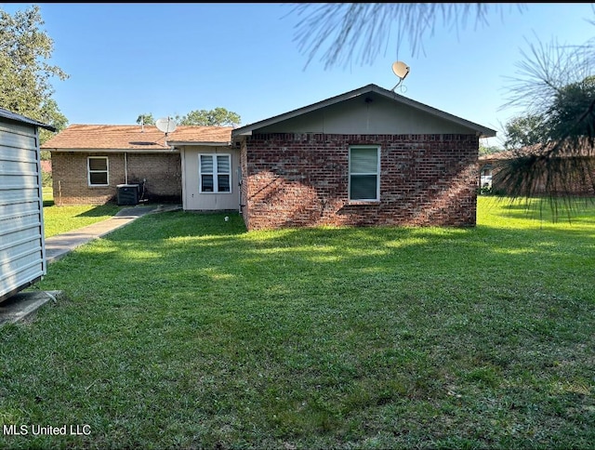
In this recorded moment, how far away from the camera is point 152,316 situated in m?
4.64

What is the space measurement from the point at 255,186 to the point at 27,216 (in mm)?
6042

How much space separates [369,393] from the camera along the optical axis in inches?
119

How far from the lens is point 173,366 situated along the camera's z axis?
3.43m

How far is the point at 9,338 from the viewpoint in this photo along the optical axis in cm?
391

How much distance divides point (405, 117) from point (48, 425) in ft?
32.1

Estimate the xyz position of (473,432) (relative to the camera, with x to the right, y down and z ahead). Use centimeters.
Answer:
(107, 126, 261)

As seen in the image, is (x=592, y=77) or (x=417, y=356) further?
(x=417, y=356)

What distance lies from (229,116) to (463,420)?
2835 inches

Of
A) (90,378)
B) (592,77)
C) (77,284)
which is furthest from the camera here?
(77,284)

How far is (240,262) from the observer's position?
7.40 meters

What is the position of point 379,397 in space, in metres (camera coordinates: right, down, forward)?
(0.57, 1.20, 2.99)

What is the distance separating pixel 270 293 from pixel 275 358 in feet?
6.36

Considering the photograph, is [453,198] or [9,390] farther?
[453,198]

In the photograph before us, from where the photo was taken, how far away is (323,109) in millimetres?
10312

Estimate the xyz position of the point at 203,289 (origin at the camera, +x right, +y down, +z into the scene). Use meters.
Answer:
(-1.26, 0.86, 5.72)

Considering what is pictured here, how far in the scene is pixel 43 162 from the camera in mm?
46969

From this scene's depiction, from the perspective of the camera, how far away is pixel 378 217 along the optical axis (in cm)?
1092

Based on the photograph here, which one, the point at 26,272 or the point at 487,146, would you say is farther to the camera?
the point at 26,272

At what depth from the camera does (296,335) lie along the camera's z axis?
4.09m

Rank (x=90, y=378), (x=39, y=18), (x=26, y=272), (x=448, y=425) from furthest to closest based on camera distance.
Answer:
(x=39, y=18), (x=26, y=272), (x=90, y=378), (x=448, y=425)

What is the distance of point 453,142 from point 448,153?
30 centimetres

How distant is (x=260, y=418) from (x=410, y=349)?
1.60m
